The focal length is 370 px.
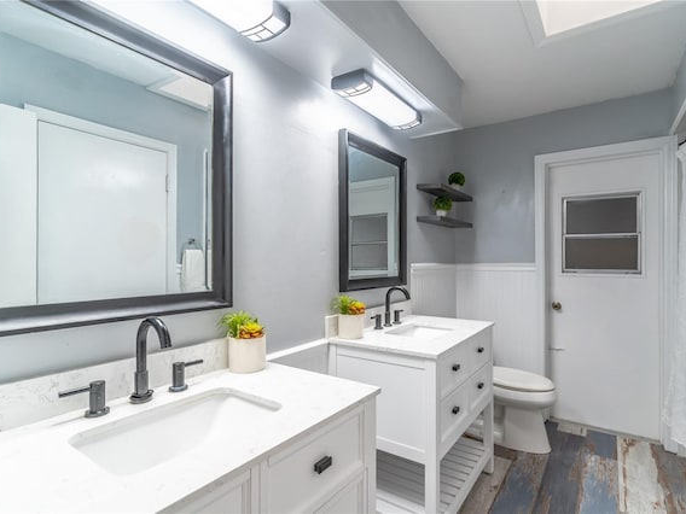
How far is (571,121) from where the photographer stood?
2.73 metres

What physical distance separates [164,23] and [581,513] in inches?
105

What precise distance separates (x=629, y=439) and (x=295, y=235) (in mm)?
2697

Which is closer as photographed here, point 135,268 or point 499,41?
point 135,268

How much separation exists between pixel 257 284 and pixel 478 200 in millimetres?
2277

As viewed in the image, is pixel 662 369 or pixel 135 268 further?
pixel 662 369

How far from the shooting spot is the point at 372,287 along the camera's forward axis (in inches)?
82.0

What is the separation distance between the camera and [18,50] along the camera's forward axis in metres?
0.93

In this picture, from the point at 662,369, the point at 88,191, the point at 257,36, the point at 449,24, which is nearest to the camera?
the point at 88,191

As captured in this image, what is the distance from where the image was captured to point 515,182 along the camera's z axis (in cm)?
294

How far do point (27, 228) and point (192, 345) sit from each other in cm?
55

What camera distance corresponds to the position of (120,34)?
1072 millimetres

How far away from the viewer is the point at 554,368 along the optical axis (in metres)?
2.84

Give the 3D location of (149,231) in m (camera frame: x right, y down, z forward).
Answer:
(-0.58, -0.08, 1.15)

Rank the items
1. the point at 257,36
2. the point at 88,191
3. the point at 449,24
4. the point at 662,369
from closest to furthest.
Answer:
the point at 88,191 < the point at 257,36 < the point at 449,24 < the point at 662,369

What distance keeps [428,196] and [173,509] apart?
8.01 feet

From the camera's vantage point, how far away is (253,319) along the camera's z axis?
1398 millimetres

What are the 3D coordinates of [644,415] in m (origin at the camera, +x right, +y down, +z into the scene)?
(2.09, 1.10, 2.50)

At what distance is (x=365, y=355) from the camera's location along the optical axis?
5.57 ft

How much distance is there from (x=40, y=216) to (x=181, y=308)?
0.44 metres

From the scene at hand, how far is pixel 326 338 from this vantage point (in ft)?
5.83

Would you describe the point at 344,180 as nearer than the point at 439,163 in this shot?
Yes

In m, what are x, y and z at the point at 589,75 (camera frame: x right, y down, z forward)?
(1.53, -1.13, 2.25)
